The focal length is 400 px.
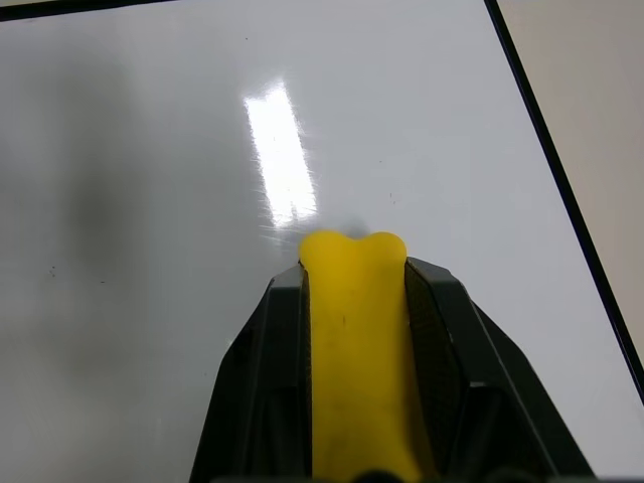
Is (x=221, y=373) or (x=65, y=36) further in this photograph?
(x=65, y=36)

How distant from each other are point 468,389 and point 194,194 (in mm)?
89

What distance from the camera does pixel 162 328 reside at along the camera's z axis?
107 mm

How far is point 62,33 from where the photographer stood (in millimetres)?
115

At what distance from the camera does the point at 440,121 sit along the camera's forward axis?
13.0cm

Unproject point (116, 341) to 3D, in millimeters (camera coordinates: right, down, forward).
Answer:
(-53, 27, 105)

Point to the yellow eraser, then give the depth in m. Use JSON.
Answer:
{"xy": [353, 332], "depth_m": 0.088}

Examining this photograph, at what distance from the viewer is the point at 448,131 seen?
12.9cm

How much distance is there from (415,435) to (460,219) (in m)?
0.070

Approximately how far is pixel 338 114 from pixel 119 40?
70mm

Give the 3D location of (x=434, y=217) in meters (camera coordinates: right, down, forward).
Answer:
(0.037, -0.007, 0.124)

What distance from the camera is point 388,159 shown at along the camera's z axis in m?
0.126

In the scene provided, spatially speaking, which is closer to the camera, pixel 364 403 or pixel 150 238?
pixel 364 403

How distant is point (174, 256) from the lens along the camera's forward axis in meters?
0.112

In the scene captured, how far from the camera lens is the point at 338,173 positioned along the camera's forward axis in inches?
4.87

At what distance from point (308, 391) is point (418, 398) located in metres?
0.027

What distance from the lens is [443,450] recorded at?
0.068 meters
